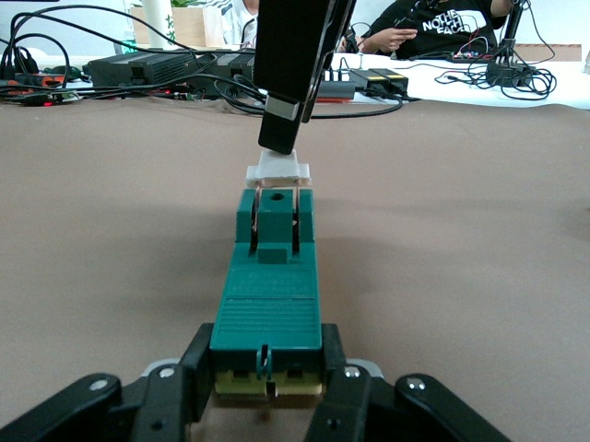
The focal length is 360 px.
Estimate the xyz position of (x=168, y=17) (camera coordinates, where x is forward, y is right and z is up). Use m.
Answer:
(0.901, -0.329, 0.528)

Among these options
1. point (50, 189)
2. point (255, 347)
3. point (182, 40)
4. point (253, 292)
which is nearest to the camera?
point (255, 347)

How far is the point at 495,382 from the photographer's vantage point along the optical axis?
0.503 feet

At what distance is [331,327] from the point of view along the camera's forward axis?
0.154 metres

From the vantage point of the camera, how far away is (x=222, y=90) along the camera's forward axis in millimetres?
572

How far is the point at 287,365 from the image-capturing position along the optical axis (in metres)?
0.136

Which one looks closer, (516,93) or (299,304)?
(299,304)

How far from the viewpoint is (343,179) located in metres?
0.334

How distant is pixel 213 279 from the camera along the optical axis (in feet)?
0.696

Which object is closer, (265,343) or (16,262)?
(265,343)

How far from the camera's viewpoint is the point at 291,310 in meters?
0.149

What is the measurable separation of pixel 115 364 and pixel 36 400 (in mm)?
30

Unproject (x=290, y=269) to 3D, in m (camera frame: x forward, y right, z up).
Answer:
(0.172, -0.003, -0.021)

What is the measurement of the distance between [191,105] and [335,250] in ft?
1.455

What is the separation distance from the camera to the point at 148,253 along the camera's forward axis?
0.234 m

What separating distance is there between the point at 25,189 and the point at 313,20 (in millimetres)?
299

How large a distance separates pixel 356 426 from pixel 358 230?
181mm

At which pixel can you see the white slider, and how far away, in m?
(277,168), 0.214 m
